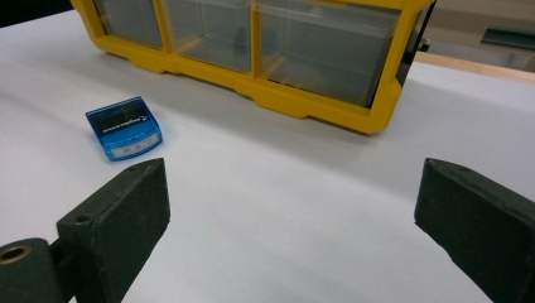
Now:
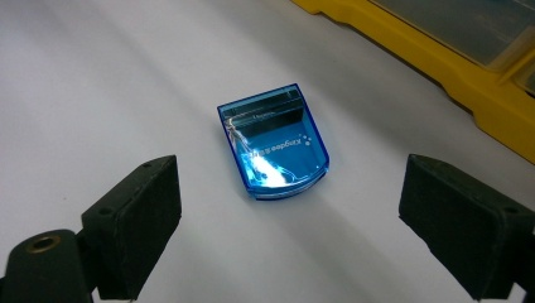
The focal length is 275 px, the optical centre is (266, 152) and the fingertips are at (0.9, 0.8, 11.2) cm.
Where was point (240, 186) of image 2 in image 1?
[104, 157]
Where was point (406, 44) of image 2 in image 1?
[209, 73]
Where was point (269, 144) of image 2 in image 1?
[119, 124]
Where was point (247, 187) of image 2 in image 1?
[108, 156]
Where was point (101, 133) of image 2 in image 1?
out of view
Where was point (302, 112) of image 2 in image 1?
[142, 108]
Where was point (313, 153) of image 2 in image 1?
[148, 122]
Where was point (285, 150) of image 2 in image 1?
[130, 124]
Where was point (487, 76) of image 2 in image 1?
[249, 76]
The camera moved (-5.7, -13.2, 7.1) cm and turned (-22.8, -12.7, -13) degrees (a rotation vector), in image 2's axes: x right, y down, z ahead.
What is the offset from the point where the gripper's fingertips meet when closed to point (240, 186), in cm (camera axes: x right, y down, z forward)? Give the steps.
Same point in image 1: (104, 157)
Lens distortion: small
Without the rotation = (104, 157) rotated by (22.8, 12.7, 13) degrees = (182, 17)
Disparity in y = 17 - 186 = -169 px
Pixels from centre = 17 - 152 = -135 px
Depth = (focal length × move down - pixels from centre × move ahead) / disparity = (275 × (-13.2) - (-135) × 7.1) / (-169) = (-3630 - (-958.5)) / (-169) = -2671.5 / (-169) = 15.8 cm
Right of the camera = (x - centre x) × depth / focal length = (240 - 266) × 15.8 / 275 = -1.5 cm
Down from the camera = (y - centre y) × depth / focal length = (186 - 152) × 15.8 / 275 = 2.0 cm
Offset = (right, down, depth) - fingertips = (-1.5, 2.0, 15.8) - (0.9, 0.8, 11.2) = (-2.4, 1.2, 4.6) cm
Between the fingers? no
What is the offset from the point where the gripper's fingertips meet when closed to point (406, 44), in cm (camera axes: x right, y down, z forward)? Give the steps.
Same point in image 1: (209, 73)
Lens distortion: small
Without the rotation = (209, 73) rotated by (22.8, 12.7, 13) degrees = (303, -73)
Disparity in y = -73 - 44 = -117 px
Pixels from centre = -73 - 152 = -225 px
Depth = (focal length × move down - pixels from centre × move ahead) / disparity = (275 × (-13.2) - (-225) × 7.1) / (-117) = (-3630 - (-1597.5)) / (-117) = -2032.5 / (-117) = 17.4 cm
Right of the camera ≈ 9.0 cm
Down from the camera ≈ -6.9 cm
Offset = (right, down, depth) - fingertips = (9.0, -6.9, 17.4) - (0.9, 0.8, 11.2) = (8.1, -7.7, 6.2) cm
Between the fingers? no
